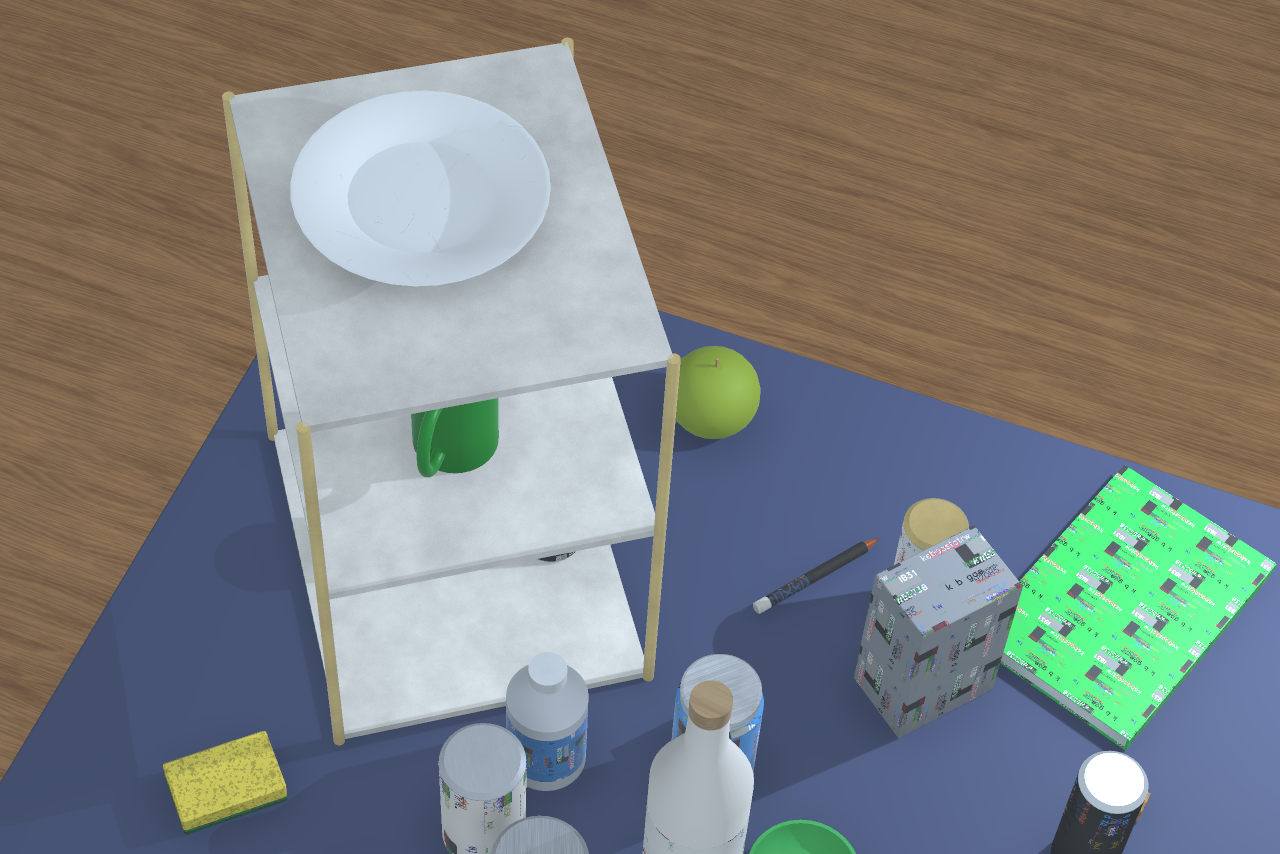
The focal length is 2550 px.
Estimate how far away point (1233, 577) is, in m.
2.169
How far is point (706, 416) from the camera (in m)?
2.203
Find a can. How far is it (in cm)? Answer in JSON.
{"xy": [480, 786], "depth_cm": 190.6}
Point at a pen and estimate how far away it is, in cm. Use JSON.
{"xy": [813, 576], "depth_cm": 216.1}
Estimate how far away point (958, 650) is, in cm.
201.2
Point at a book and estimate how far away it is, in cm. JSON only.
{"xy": [1128, 605], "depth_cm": 214.8}
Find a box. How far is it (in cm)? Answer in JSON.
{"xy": [936, 630], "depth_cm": 195.9}
